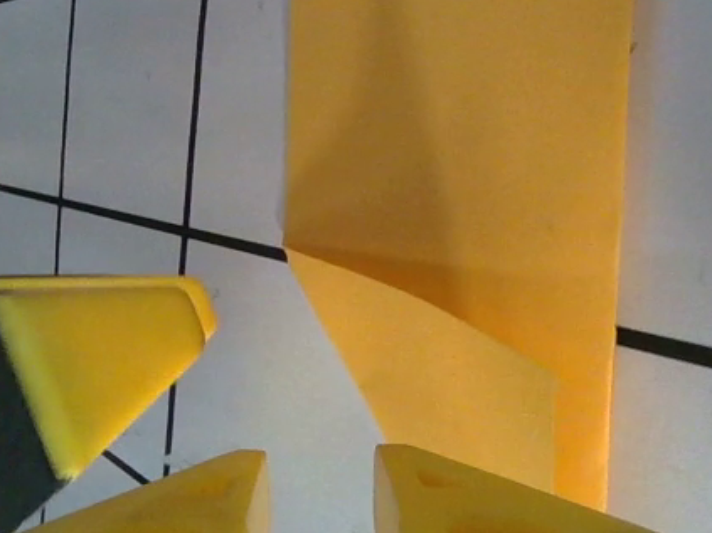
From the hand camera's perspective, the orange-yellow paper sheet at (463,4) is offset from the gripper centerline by 5 centimeters up.
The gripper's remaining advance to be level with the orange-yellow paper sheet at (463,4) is 10 centimeters.
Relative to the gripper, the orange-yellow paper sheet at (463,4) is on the right.
